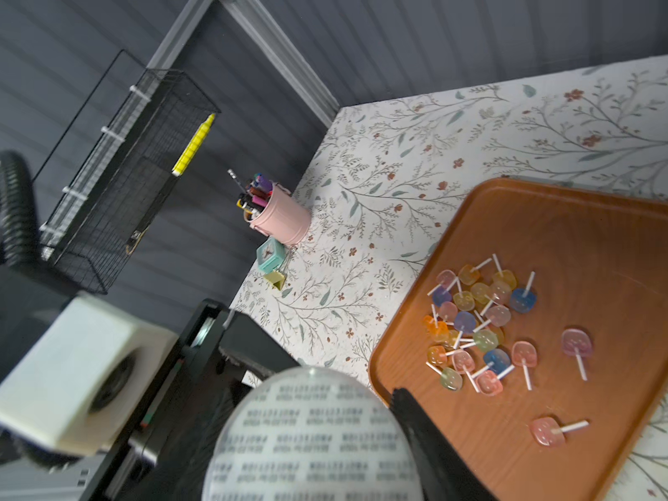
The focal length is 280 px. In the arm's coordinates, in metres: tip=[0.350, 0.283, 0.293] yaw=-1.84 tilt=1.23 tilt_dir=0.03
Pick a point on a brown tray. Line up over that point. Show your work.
Brown tray: at (627, 259)
Going straight down, the gripper lands at: (317, 406)
Error right in the image ≈ 0.150 m
Error up in the image ≈ 0.133 m
Image right, in the arm's axes = (cos(yaw), sin(yaw)) = (cos(-1.84), sin(-1.84)) = (-0.266, -0.964)
Image up, in the arm's axes = (-sin(yaw), cos(yaw)) = (0.964, -0.266)
Move = error right × image right + error up × image up = 0.150 × (-0.266, -0.964) + 0.133 × (0.964, -0.266) = (0.088, -0.180) m
Target = tip + move = (0.350, 0.283) + (0.088, -0.180) = (0.438, 0.103) m
Distance to move = √(0.088² + (-0.180)²) = 0.200 m
Already lined up (within 0.02 m)? 0.200 ≥ 0.02, so no
